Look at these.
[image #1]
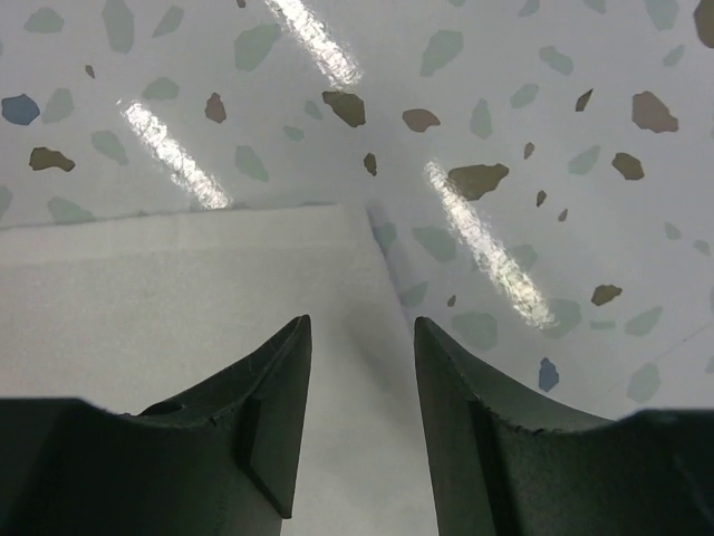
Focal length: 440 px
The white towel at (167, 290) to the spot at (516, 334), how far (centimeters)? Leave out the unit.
15.4

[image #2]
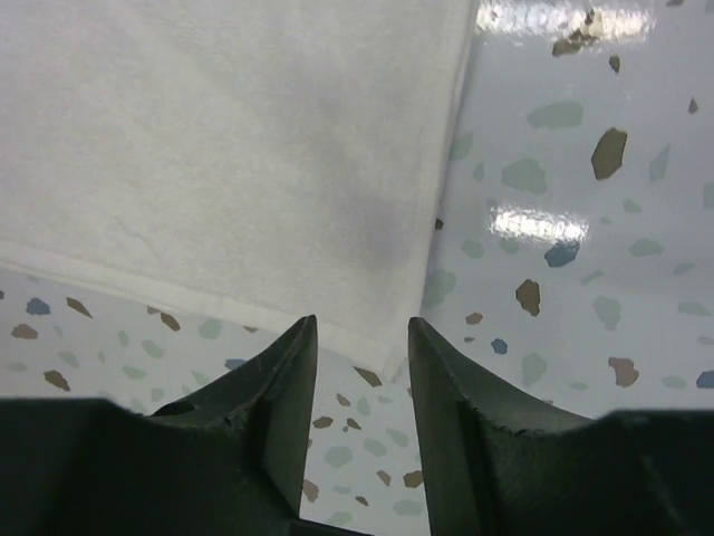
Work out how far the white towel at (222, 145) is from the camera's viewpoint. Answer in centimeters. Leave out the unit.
20.7

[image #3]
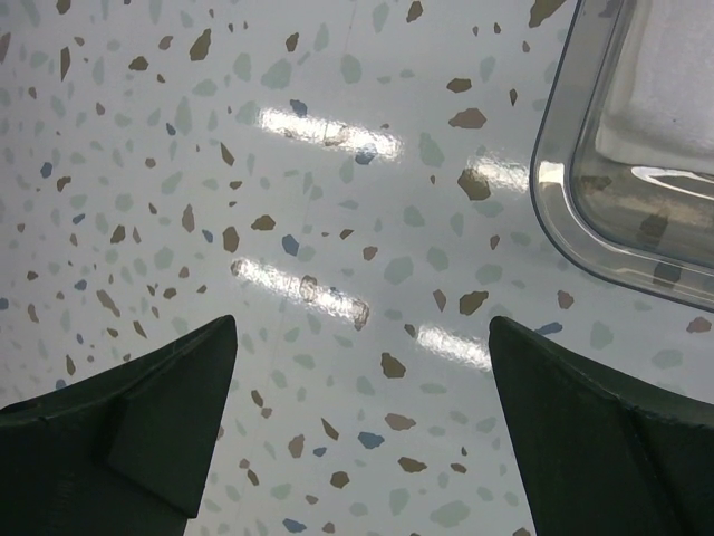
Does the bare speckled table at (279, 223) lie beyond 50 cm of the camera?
nope

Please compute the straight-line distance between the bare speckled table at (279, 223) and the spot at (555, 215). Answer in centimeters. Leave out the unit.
18.0

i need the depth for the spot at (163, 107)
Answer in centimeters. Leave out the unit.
32.7

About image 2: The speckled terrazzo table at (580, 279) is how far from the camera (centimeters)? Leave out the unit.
20.3

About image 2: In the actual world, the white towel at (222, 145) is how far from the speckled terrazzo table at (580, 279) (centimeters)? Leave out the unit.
17.9

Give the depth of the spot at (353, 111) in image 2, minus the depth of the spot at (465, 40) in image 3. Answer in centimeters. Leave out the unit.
-6.1

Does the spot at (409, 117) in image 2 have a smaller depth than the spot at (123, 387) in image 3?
nope

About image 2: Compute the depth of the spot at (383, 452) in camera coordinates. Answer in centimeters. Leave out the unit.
26.9

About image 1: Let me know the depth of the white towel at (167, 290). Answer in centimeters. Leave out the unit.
19.3

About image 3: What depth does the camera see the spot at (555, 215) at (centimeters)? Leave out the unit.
20.6

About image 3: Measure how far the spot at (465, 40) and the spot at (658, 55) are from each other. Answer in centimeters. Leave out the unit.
10.1

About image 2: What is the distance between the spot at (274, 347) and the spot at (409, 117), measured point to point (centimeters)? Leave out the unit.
12.2

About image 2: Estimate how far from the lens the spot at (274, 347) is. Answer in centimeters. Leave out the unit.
11.2

